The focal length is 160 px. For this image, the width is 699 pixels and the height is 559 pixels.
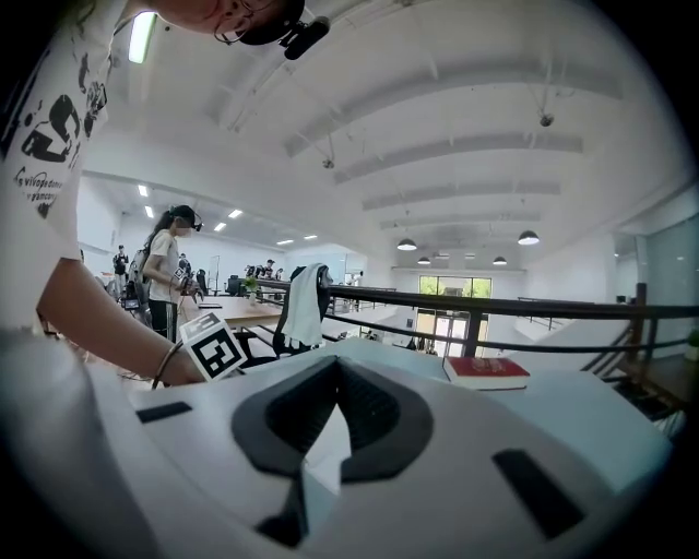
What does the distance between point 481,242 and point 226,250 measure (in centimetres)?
896.3

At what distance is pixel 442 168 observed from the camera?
9.780ft

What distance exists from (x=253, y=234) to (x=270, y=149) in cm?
344.5

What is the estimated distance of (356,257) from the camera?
5.423 m

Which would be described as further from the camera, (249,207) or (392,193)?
(392,193)

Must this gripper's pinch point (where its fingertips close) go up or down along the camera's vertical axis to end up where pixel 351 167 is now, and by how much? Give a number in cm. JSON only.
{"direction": "up", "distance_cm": 261.3}

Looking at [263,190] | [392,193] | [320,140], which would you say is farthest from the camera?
[392,193]

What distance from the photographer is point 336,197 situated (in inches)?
160.33

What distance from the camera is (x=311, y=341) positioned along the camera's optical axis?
0.853 meters

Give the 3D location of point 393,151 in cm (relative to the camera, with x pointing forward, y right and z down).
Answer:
(279.1, 97.8, -258.2)

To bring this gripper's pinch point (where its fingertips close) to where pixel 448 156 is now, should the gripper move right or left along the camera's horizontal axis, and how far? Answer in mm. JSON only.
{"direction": "right", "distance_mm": 2104}

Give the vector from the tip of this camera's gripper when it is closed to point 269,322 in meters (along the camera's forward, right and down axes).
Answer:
(1.084, -0.580, 0.287)

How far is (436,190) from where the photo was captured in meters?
3.763

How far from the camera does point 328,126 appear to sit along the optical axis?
2.122 meters

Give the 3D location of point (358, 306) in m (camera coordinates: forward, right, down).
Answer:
(5.912, 0.484, 1.001)

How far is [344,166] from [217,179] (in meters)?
2.601

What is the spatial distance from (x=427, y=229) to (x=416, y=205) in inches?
56.08

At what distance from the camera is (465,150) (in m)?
2.201

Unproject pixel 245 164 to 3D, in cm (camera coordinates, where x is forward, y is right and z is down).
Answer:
(231.8, -177.1, -202.7)

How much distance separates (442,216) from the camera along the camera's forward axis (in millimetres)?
4729

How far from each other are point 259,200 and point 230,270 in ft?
11.975

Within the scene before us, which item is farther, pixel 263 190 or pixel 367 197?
pixel 367 197

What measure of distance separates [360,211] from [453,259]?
3.771 metres

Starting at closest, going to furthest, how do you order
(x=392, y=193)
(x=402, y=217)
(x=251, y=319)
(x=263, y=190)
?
(x=251, y=319), (x=263, y=190), (x=392, y=193), (x=402, y=217)

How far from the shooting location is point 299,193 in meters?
3.266

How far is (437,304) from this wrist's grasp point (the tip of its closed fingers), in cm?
86.0

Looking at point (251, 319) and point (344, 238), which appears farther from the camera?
point (344, 238)
